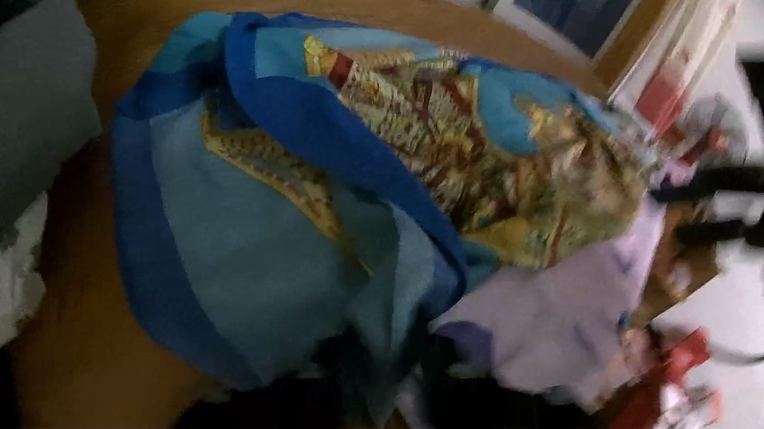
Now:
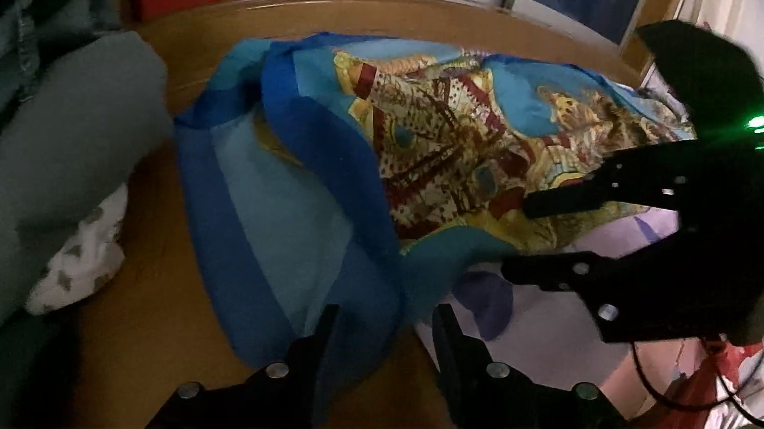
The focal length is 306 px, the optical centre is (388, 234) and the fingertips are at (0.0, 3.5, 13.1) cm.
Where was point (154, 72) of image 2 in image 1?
[83, 53]
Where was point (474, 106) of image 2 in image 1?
[455, 116]
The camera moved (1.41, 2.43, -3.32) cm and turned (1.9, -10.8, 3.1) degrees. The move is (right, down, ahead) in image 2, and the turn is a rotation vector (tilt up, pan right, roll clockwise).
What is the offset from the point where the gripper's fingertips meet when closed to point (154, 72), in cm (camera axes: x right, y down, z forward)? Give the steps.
Same point in image 1: (83, 53)
Lens distortion: too large to triangulate
Estimated depth ≈ 11.8 cm
Right of the camera ≈ -13.5 cm
Down from the camera ≈ -9.4 cm
Offset = (right, down, depth) − fingertips = (-13.5, -9.4, 11.8) − (0.0, 3.5, 13.1) = (-13.5, -12.9, -1.3) cm
Would closing now pinch that exact spot? no
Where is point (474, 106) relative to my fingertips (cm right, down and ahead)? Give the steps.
Same point in image 1: (455, 116)
Lens distortion: too large to triangulate
Estimated depth ≈ 26.9 cm
Right of the camera ≈ 8.3 cm
Down from the camera ≈ -12.5 cm
Offset = (right, down, depth) − fingertips = (8.3, -12.5, 26.9) − (0.0, 3.5, 13.1) = (8.3, -16.0, 13.8) cm
Would closing now pinch that exact spot? no
